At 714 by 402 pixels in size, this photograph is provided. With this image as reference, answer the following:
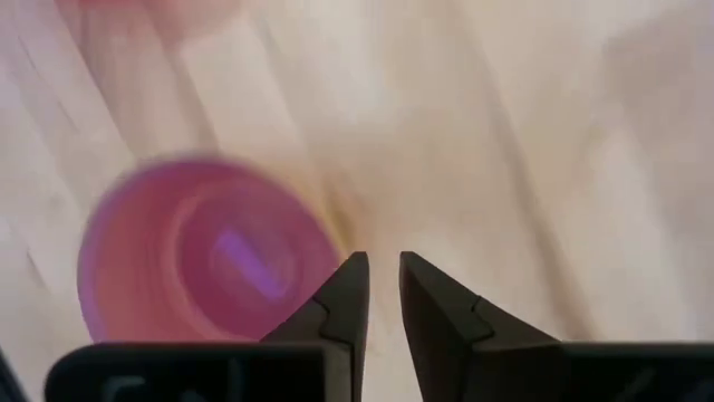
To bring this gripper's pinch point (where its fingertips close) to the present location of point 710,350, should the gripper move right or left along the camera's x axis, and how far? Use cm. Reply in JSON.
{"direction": "right", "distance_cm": 2.6}

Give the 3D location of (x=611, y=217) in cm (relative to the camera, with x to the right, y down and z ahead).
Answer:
(12.3, 0.7, 17.1)

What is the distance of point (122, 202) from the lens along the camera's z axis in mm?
205

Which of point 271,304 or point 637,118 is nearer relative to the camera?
point 637,118

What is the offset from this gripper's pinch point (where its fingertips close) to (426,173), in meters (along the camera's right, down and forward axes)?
(0.025, -0.033, 0.070)

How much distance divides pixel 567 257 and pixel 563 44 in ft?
0.328

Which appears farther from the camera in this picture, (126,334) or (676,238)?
(126,334)

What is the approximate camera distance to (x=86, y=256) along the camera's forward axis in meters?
0.214

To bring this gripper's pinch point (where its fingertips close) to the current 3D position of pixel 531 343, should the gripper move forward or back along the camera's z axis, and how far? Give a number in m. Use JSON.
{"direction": "back", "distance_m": 0.051}

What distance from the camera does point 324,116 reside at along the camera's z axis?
18.2 centimetres

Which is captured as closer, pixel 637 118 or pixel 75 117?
pixel 637 118

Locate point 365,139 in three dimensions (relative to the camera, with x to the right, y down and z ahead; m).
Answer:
(0.006, -0.032, 0.181)

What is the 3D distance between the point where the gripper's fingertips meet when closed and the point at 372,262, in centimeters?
8.2

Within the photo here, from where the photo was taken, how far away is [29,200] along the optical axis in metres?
0.214

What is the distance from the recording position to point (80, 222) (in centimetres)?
21.1

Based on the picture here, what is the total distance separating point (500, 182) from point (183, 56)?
0.572 feet

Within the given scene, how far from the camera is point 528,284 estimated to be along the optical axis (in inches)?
7.12

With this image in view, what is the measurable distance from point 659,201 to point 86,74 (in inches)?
11.84

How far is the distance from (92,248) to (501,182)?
0.233 m

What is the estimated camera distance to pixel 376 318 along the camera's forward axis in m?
0.195

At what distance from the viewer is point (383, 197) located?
18.4 cm

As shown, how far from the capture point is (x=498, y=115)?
17.1cm

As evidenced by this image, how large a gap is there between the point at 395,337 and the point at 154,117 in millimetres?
177

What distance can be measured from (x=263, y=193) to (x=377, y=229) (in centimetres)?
6.3

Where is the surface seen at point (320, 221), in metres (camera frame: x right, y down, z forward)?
(-0.018, 0.010, 0.191)
